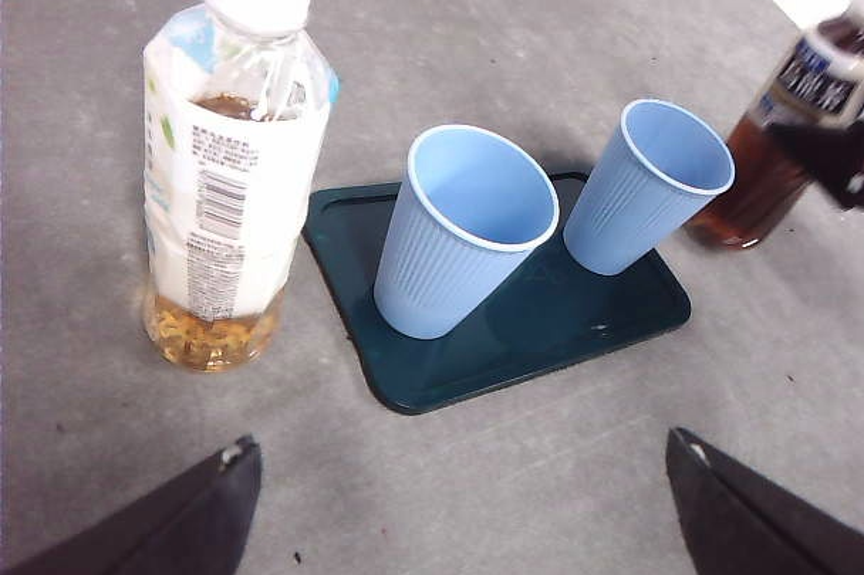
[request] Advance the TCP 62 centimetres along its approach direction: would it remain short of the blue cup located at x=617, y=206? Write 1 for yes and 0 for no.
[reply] 0
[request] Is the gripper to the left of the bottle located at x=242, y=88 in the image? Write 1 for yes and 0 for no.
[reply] 0
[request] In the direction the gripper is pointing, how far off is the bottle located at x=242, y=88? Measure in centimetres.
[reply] Close to 11.2 centimetres.
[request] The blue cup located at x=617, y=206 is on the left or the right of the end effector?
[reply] Right.
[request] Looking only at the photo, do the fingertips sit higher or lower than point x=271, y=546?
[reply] The fingertips are higher in the photo.
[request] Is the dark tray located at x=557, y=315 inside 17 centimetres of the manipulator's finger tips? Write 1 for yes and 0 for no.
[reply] 0
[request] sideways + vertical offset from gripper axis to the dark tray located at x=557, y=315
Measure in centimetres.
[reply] You'd move 6.2 centimetres to the right and 9.5 centimetres down.
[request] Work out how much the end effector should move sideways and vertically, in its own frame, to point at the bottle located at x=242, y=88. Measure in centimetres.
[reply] To center the bottle located at x=242, y=88 on the tool axis, the gripper moves 7.2 centimetres to the left and 6.1 centimetres up.
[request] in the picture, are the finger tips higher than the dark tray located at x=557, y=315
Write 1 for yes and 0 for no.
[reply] 0.
